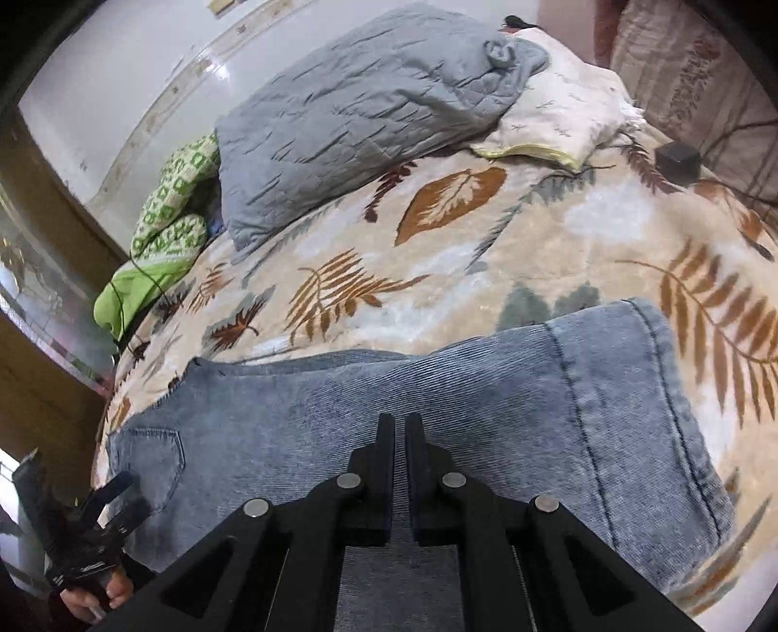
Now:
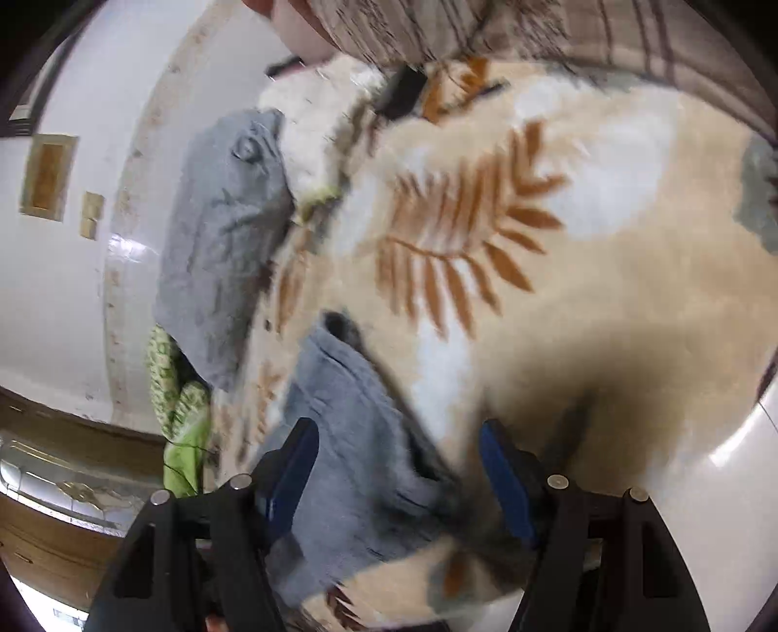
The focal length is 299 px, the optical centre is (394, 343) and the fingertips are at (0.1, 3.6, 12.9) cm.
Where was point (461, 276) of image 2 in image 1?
[743, 374]
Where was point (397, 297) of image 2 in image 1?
[685, 342]
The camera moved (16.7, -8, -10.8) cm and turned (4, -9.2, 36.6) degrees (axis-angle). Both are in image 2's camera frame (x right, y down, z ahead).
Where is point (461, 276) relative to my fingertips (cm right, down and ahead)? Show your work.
In image 1: (743, 374)
Lens distortion: too large to triangulate
Depth ≈ 16.2 cm
Right of the camera ≈ 3.8 cm
Down from the camera ≈ -3.7 cm
Offset = (right, down, depth) - fingertips = (3.8, -3.7, 16.2) - (0.1, 3.6, 12.9) = (3.7, -7.3, 3.3) cm
Between the fingers? no
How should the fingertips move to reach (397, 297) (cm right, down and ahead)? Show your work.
In image 1: (685, 342)
Lens distortion: too large to triangulate
Depth ≈ 20.6 cm
Right of the camera = (x - centre x) * depth / focal length = (397 - 394) * 20.6 / 299 = 0.2 cm
Down from the camera = (y - centre y) * depth / focal length = (297 - 343) * 20.6 / 299 = -3.2 cm
Offset = (right, down, depth) - fingertips = (0.2, -3.2, 20.6) - (0.1, 3.6, 12.9) = (0.1, -6.8, 7.7) cm
Between the fingers? no
